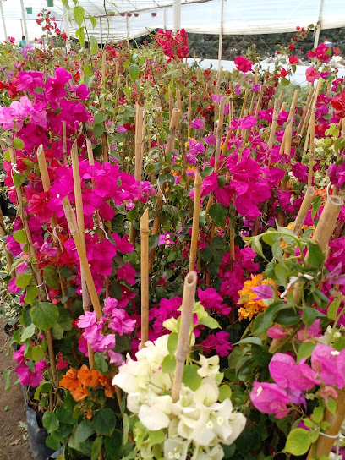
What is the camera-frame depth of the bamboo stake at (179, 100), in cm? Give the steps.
Edges: (178, 87), (179, 111)
Physical size parallel to the image plane ~ 9.5 cm
Apparent size = sqrt((179 - 178)**2 + (111 - 87)**2) = 24 px
Focal length ~ 390 px
Distance = focal length * physical size / apparent size = 390 * 9.5 / 24 = 154.4 cm
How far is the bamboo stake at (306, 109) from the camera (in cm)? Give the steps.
Edges: (312, 84), (300, 134)
Physical size parallel to the image plane ~ 24.3 cm
Apparent size = sqrt((312 - 300)**2 + (134 - 84)**2) = 51 px
Distance = focal length * physical size / apparent size = 390 * 24.3 / 51 = 185.8 cm
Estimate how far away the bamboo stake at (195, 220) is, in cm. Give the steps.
Edges: (199, 172), (192, 270)
Physical size parallel to the image plane ~ 20.6 cm
Apparent size = sqrt((199 - 192)**2 + (270 - 172)**2) = 98 px
Distance = focal length * physical size / apparent size = 390 * 20.6 / 98 = 82.0 cm
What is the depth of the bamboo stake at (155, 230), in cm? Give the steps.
Edges: (161, 189), (148, 273)
Physical size parallel to the image plane ~ 24.3 cm
Apparent size = sqrt((161 - 148)**2 + (273 - 189)**2) = 85 px
Distance = focal length * physical size / apparent size = 390 * 24.3 / 85 = 111.5 cm
